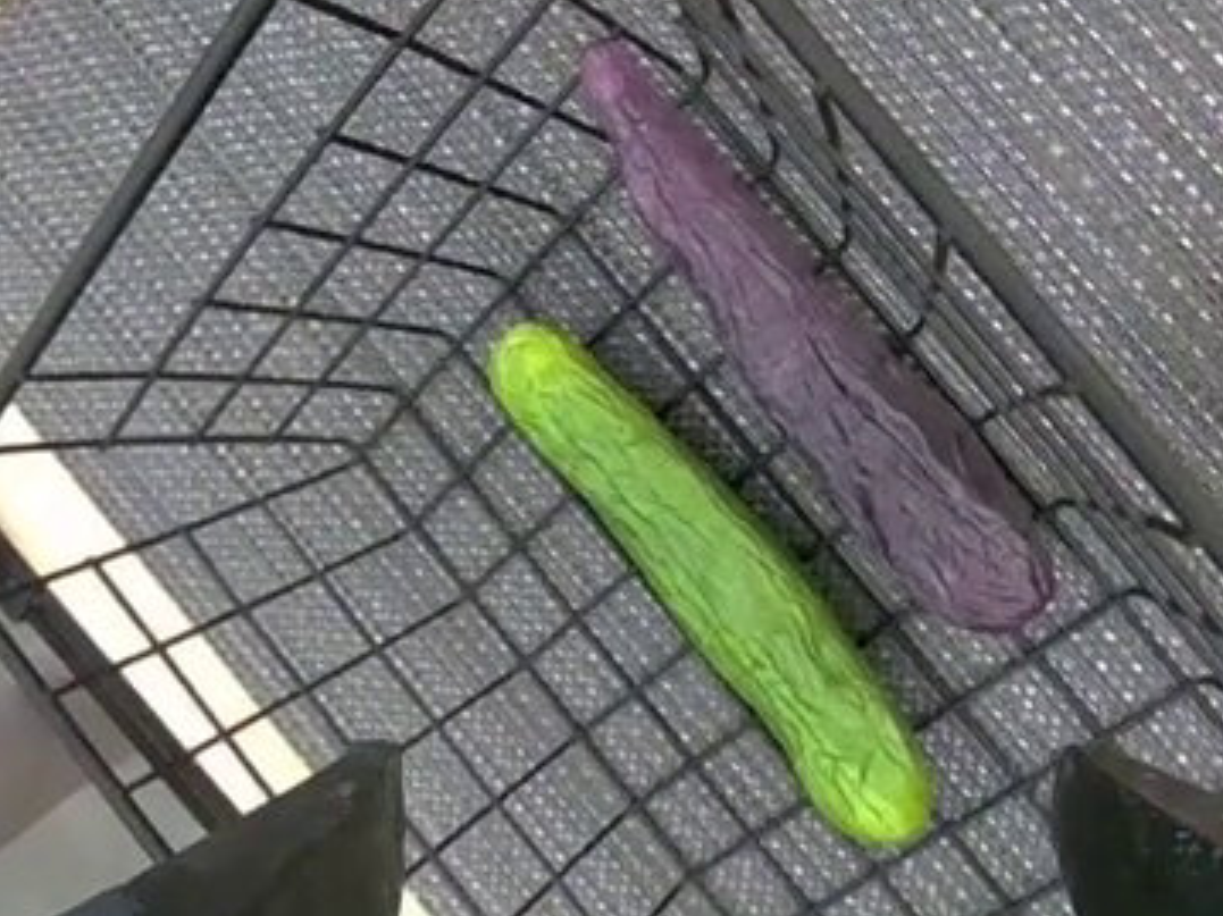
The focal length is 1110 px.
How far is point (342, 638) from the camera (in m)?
0.373
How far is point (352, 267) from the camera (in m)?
0.340
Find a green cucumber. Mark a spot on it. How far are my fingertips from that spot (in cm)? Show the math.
Where the fingertips would meet: pixel (747, 784), depth ≈ 10.9 cm
Green cucumber: pixel (754, 618), depth ≈ 28.2 cm
Forward = object depth - fingertip depth = 28.2 - 10.9 = 17.3 cm
Right of the fingertips ≈ 1.9 cm
Down from the fingertips ≈ -1.3 cm
Distance = √(forward² + right² + down²) = √(17.3² + 1.9² + (-1.3)²) = 17.5 cm
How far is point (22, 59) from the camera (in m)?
0.367
